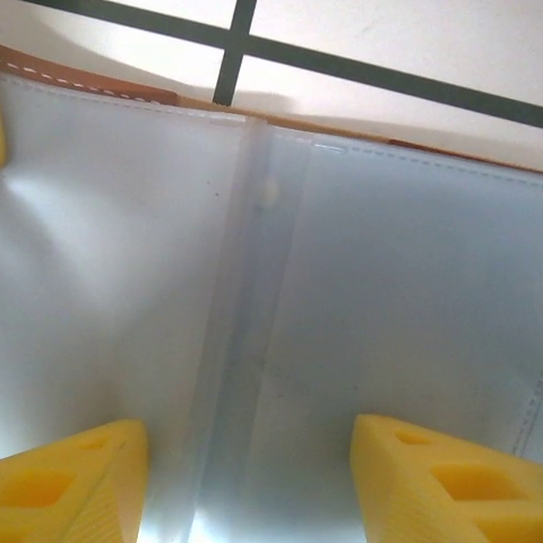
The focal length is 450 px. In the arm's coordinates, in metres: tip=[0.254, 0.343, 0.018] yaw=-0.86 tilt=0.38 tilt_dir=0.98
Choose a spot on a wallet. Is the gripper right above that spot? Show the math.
Wallet: at (231, 279)
Where the gripper would land: (251, 441)
Error right in the picture ≈ -0.003 m
Error up in the picture ≈ 0.034 m
Picture right, in the arm's axes = (cos(yaw), sin(yaw)) = (cos(-0.86), sin(-0.86)) = (0.652, -0.758)
Picture up, in the arm's axes = (-sin(yaw), cos(yaw)) = (0.758, 0.652)
Move = error right × picture right + error up × picture up = -0.003 × (0.652, -0.758) + 0.034 × (0.758, 0.652) = (0.024, 0.024) m
Target = tip + move = (0.254, 0.343) + (0.024, 0.024) = (0.278, 0.367) m
Length of the move = √(0.024² + 0.024²) = 0.034 m
Lined up (within 0.02 m)? 0.034 ≥ 0.02, so no
